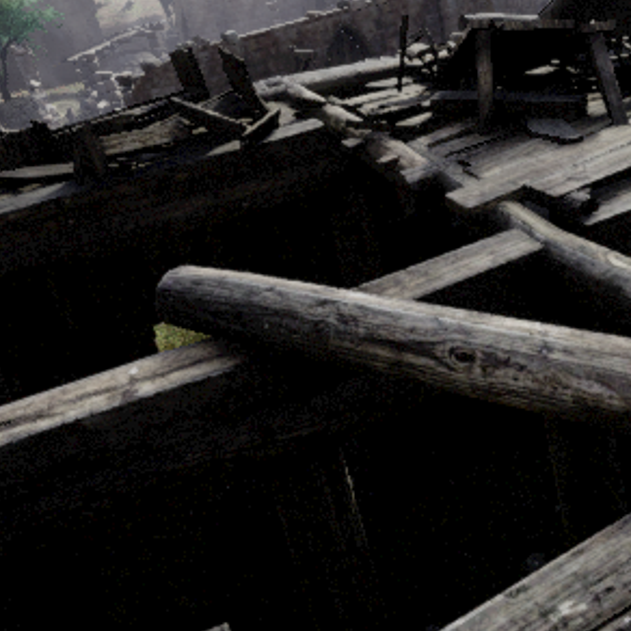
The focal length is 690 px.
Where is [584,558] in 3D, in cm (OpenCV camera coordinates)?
(108, 93, 286)

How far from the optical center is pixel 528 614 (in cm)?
275

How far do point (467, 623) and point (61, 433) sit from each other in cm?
256

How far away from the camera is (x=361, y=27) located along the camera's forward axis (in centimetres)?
2234

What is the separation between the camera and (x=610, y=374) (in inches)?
123

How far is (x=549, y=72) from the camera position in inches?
331

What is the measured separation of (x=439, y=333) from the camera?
12.0ft

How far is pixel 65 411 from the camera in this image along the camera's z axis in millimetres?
4355

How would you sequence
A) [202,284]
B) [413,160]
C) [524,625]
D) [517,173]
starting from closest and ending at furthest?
[524,625] → [202,284] → [517,173] → [413,160]

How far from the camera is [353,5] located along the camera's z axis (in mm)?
21793

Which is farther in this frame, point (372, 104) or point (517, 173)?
point (372, 104)

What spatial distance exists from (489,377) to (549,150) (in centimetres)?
336

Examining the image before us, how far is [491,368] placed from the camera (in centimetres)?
347

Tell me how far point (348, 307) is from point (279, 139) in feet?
14.8

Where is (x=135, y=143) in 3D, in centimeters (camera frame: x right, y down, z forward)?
(-193, -193, 749)

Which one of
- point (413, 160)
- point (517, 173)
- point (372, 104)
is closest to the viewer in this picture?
point (517, 173)

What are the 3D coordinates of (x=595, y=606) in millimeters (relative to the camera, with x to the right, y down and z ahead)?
(1055, 1044, 2707)

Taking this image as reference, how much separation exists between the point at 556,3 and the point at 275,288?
8347 mm

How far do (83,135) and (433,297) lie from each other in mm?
4622

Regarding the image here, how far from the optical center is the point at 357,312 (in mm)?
4003

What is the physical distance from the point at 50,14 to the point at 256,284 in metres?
32.6

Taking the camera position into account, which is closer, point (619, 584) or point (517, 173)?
point (619, 584)

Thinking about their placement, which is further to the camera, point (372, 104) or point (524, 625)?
point (372, 104)
